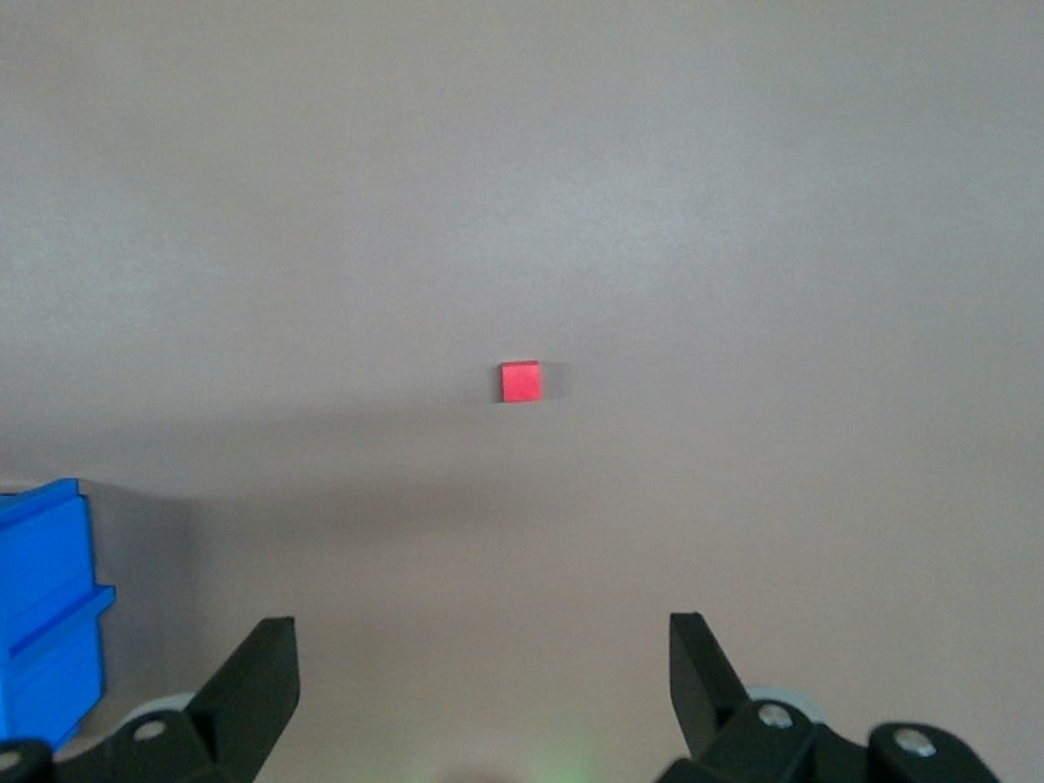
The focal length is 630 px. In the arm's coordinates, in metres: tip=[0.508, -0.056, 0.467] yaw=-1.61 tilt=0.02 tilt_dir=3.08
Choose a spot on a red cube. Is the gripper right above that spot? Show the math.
Red cube: at (519, 376)
Where the gripper would land: (510, 393)
Offset right in the image ~ 0.008 m
Offset up in the image ~ 0.016 m
Image right, in the arm's axes = (cos(yaw), sin(yaw)) = (cos(-1.61), sin(-1.61)) = (-0.039, -0.999)
Image up, in the arm's axes = (-sin(yaw), cos(yaw)) = (0.999, -0.039)
Move = offset right * image right + offset up * image up = 0.008 * (-0.039, -0.999) + 0.016 * (0.999, -0.039) = (0.016, -0.009) m
Target = tip + move = (0.508, -0.056) + (0.016, -0.009) = (0.524, -0.065) m
Length of the move = sqrt(0.016**2 + (-0.009)**2) = 0.018 m
Lined up (within 0.02 m)? 0.018 < 0.02, so yes
